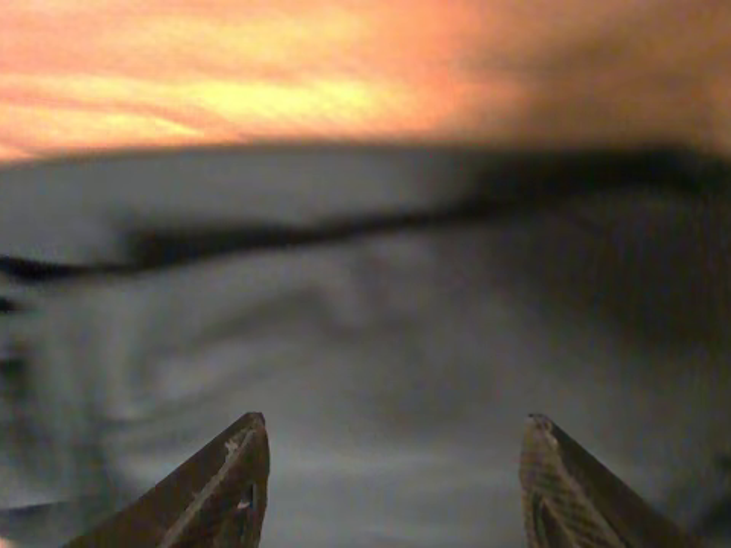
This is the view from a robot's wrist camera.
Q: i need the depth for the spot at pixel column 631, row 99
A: ~16.3 centimetres
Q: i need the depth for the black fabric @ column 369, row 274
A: ~19.2 centimetres
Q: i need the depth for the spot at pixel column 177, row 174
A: ~20.8 centimetres
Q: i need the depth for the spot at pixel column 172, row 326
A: ~21.5 centimetres
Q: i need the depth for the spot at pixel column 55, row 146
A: ~22.0 centimetres
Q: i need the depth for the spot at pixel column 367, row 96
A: ~18.6 centimetres
